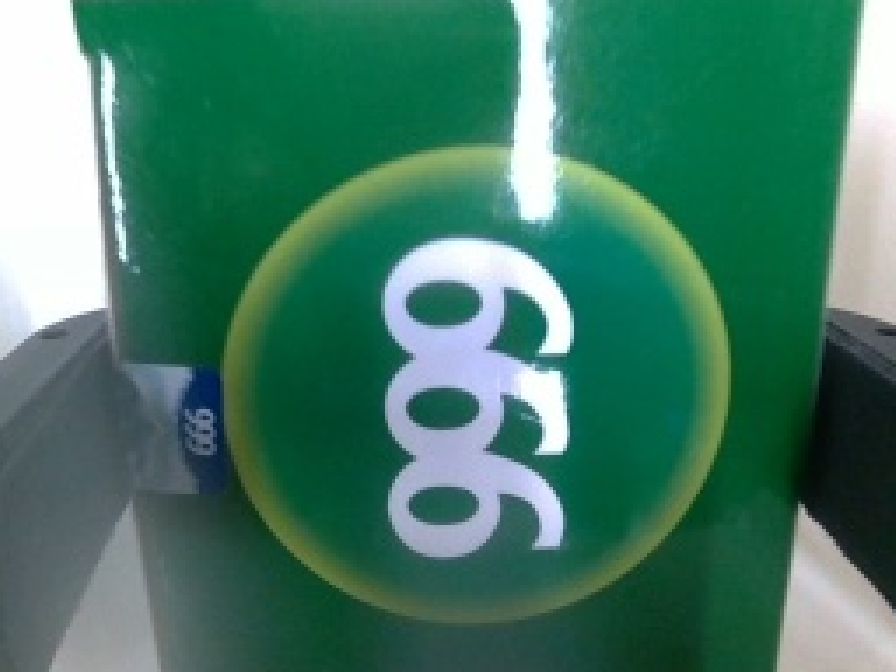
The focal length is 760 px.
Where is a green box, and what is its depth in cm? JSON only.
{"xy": [470, 194], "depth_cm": 7.0}
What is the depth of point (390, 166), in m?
0.07
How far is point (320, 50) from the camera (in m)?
0.07
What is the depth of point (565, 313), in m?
0.07
